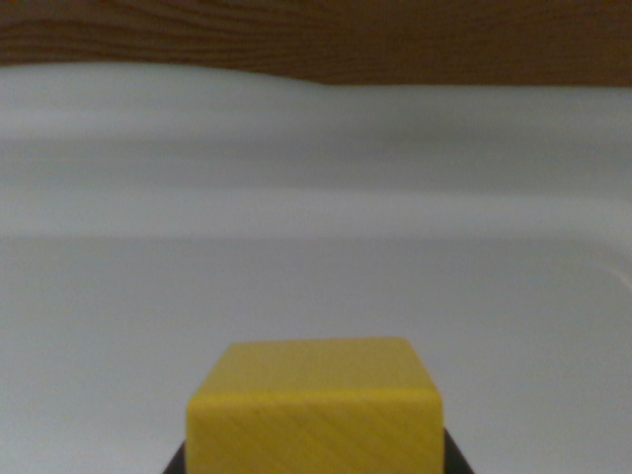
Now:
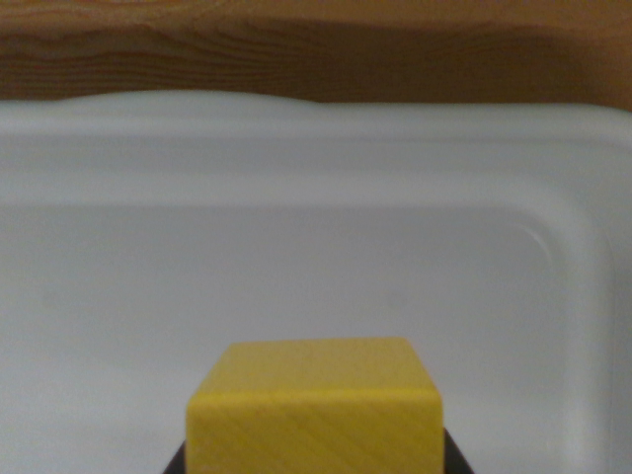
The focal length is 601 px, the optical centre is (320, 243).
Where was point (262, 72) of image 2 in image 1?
[242, 49]
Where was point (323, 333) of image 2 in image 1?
hidden
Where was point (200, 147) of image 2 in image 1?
[154, 154]
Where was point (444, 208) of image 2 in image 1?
[498, 241]
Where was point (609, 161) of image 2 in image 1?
out of view
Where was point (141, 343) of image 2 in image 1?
[72, 427]
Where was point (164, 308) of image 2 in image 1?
[103, 379]
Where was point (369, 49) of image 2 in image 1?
[393, 17]
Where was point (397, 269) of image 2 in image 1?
[430, 324]
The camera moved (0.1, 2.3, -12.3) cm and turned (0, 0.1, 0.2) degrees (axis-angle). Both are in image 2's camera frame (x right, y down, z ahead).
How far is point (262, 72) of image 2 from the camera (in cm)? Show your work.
In image 1: (242, 49)
Lens distortion: small
Without the rotation = (242, 49) rotated by (0, -0.1, -0.2) degrees = (240, 49)
Parallax in y = 49 - 72 = -23 px
Pixels from centre = 49 - 243 = -194 px
Depth = (focal length × move down - pixels from centre × move ahead) / parallax = (601 × 2.3 - (-194) × (-12.3)) / (-23) = (1382.3 - 2386.2) / (-23) = -1003.9 / (-23) = 43.6 cm
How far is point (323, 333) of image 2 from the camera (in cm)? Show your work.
In image 1: hidden, so can't triangulate
Estimated depth ≈ 43.7 cm
